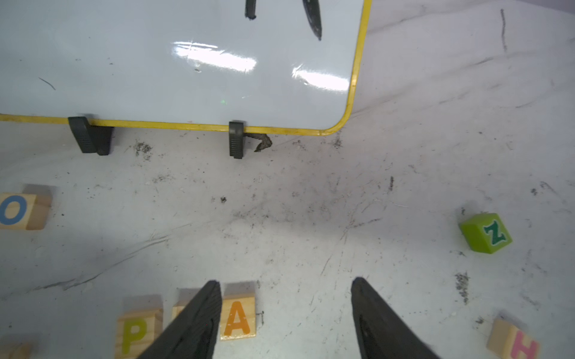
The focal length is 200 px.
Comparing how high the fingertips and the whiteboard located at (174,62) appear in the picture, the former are lower.
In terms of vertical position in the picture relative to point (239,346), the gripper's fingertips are further up.
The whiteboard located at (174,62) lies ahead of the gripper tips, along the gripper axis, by 12.8 cm.
